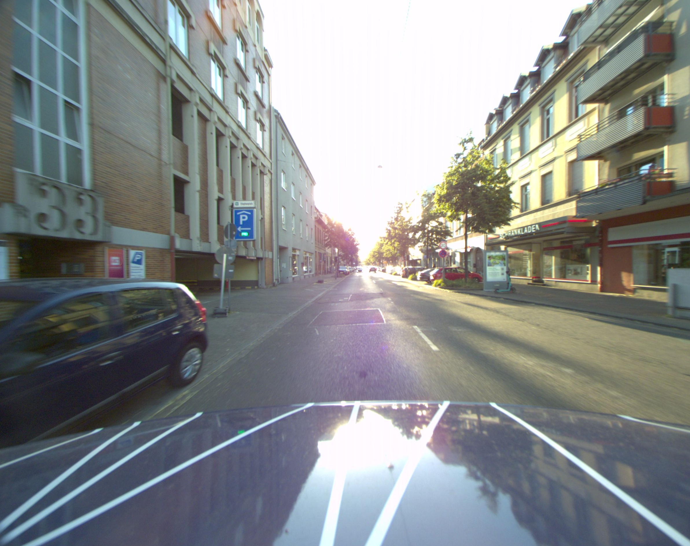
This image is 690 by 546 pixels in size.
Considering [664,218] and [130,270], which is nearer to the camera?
[130,270]

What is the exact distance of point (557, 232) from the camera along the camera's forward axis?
1379cm

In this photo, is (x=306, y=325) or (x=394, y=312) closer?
(x=306, y=325)

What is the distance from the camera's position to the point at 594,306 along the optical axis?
978cm

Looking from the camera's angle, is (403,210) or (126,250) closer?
(126,250)

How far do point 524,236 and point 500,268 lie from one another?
13.7ft

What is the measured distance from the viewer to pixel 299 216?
1106 inches

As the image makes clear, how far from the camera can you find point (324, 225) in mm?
46191

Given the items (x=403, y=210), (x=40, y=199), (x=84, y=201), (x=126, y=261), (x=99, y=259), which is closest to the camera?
(x=40, y=199)

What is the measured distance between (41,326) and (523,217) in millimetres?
23944

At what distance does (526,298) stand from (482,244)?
15.2 metres

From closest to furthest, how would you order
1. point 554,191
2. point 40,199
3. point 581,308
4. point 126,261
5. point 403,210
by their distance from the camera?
point 40,199 < point 126,261 < point 581,308 < point 554,191 < point 403,210

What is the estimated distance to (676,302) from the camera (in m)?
6.83

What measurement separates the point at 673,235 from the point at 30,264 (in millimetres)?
20521

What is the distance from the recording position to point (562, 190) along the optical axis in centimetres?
1537

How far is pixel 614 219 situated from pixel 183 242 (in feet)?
63.3

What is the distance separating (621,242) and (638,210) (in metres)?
1.88

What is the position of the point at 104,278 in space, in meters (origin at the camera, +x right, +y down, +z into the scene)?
(-6.13, 0.13, 7.08)

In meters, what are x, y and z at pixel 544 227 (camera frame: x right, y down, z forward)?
(11.94, -2.69, 15.07)

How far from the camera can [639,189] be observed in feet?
31.5

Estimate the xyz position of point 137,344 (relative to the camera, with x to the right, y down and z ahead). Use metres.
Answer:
(-2.27, 0.79, 3.05)

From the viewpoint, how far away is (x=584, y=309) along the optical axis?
30.4 ft

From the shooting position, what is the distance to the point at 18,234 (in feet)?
17.2
